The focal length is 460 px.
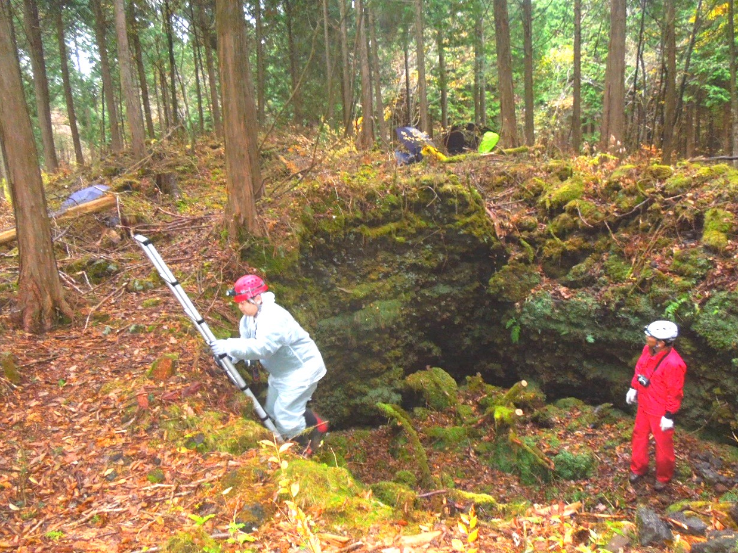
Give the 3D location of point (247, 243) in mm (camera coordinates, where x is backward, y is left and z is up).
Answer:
(-6480, 1706, 467)

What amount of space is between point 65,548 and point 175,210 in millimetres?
6971

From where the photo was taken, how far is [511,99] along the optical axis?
38.4 feet

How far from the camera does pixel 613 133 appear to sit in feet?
34.2

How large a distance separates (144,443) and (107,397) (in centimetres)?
79

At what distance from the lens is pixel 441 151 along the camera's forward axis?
11918 mm

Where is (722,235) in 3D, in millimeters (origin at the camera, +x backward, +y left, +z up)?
(-6841, -5274, 610)

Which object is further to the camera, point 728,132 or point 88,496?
point 728,132

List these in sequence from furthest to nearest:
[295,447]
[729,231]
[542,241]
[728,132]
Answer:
[728,132], [542,241], [729,231], [295,447]

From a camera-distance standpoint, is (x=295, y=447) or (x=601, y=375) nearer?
(x=295, y=447)

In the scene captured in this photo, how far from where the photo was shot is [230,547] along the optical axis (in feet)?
8.86

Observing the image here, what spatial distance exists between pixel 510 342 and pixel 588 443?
2.55 m

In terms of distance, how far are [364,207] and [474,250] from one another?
2396 mm

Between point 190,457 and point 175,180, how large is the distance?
8007 millimetres

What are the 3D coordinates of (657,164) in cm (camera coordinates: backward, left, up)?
(-851, -534, 208)

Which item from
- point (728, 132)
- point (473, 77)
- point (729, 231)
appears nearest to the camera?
point (729, 231)

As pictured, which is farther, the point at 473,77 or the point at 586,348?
the point at 473,77

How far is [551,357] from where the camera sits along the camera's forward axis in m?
8.31

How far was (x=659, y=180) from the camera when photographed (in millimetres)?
8294

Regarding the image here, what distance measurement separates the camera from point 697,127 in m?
21.2

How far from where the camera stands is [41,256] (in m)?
5.05

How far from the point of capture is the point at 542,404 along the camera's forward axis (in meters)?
7.64

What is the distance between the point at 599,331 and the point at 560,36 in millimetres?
24775
